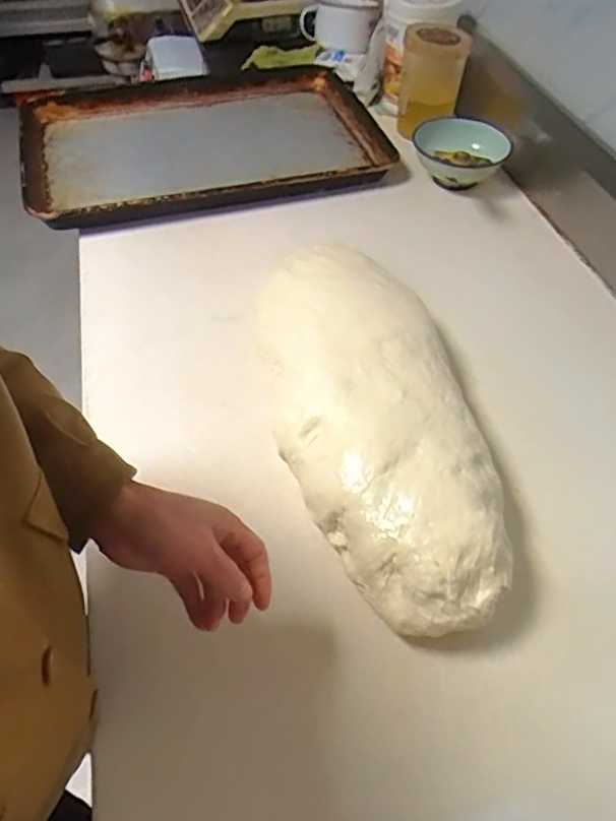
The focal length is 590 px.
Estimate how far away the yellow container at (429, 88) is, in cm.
104.2
